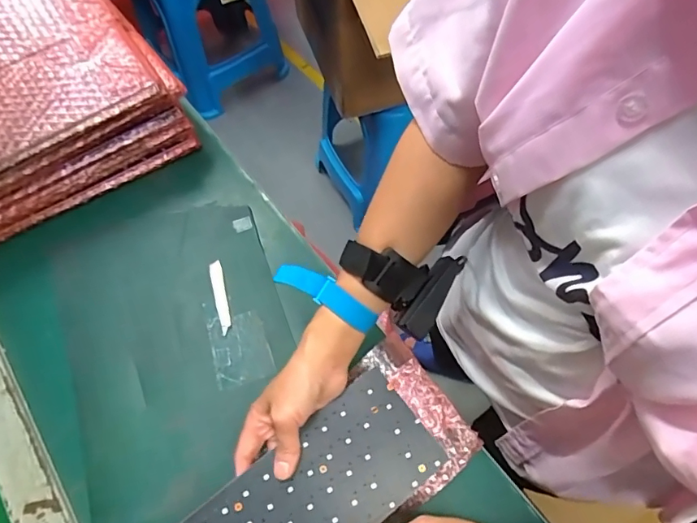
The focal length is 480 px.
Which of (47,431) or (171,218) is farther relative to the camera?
(171,218)

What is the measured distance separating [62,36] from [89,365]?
13.51 inches

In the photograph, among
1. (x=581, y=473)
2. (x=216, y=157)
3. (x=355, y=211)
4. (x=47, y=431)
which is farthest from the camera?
(x=355, y=211)

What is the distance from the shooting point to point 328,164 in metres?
1.478

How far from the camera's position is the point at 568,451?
0.384 m

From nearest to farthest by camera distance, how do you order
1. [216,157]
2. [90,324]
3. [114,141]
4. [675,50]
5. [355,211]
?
[675,50], [90,324], [114,141], [216,157], [355,211]

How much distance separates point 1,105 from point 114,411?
1.048ft

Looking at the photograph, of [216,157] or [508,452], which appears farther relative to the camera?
[216,157]

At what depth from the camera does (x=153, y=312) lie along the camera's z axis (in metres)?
0.485

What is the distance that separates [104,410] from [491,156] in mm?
387

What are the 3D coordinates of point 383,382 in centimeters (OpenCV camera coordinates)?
(3.0, 10.3, 40.7)

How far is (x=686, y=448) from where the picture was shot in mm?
204

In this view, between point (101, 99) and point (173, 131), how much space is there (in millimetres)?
84

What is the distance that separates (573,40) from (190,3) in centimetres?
145.5

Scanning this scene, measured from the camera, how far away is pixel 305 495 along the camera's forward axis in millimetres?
373

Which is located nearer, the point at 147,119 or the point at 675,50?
the point at 675,50

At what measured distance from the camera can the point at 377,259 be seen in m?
0.357

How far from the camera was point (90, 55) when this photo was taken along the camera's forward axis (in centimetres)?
49.6

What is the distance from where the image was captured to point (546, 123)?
0.717ft

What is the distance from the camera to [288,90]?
1770 mm

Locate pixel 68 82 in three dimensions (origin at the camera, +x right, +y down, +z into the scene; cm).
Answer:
(-28.1, -18.0, 48.4)

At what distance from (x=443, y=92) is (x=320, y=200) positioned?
1.175 metres

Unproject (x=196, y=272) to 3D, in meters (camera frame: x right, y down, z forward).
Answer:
(-0.159, 0.011, 0.503)
